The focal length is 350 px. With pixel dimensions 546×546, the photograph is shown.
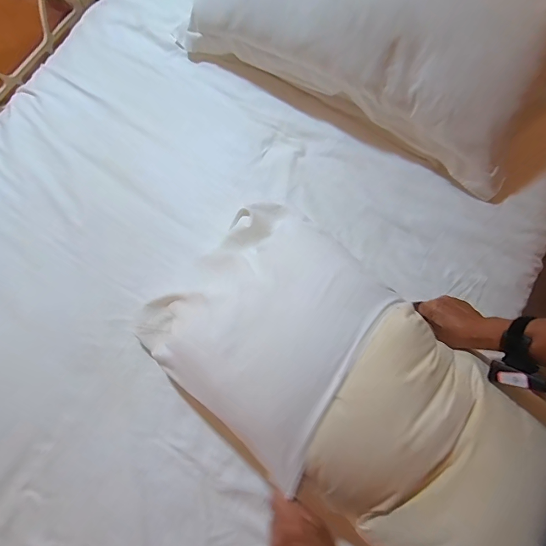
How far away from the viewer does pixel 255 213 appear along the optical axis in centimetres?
75.4

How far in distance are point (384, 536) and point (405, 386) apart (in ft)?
0.780

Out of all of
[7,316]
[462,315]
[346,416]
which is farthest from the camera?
[7,316]

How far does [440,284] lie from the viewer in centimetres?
74.8

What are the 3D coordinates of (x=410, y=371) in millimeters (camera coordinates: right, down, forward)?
(193, 138, 489)

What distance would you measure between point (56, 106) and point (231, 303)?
0.747 m

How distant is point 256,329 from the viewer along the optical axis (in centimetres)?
55.1

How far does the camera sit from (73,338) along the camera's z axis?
0.727 m

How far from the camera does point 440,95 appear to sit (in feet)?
2.168

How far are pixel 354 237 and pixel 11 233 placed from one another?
790 millimetres

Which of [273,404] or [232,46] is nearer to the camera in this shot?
[273,404]

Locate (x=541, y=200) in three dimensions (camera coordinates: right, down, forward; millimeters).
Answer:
(639, -173, 826)

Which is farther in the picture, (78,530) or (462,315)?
(78,530)

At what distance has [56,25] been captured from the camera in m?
1.452

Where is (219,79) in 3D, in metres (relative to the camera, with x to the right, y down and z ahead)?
(-0.137, -0.499, 0.897)

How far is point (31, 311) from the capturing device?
2.452 feet

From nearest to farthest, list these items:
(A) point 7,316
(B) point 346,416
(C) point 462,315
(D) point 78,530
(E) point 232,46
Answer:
(B) point 346,416, (C) point 462,315, (D) point 78,530, (A) point 7,316, (E) point 232,46

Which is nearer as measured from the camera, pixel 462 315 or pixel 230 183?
pixel 462 315

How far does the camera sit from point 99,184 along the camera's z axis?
83.0 cm

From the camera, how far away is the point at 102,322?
2.429ft

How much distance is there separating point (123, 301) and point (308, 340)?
1.426 feet

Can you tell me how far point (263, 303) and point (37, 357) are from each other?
1.662 feet

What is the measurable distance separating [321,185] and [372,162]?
136 mm
